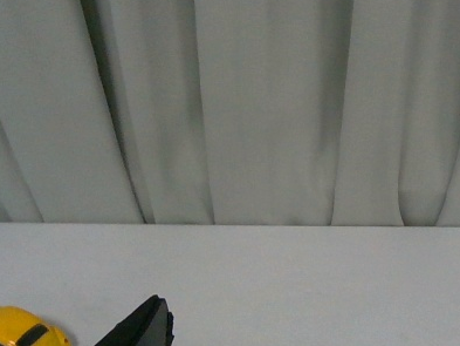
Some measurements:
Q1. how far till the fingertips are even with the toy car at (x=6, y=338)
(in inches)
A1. In the gripper's forward direction, the gap from the tips to the toy car at (x=6, y=338) measures 7.3 inches.

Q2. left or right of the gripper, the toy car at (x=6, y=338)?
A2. To reach the toy car at (x=6, y=338), the hand has to go left.

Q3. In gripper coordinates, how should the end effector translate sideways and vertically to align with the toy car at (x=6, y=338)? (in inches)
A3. To center the toy car at (x=6, y=338) on the tool axis, the gripper moves 9.5 inches left and 8.5 inches down.

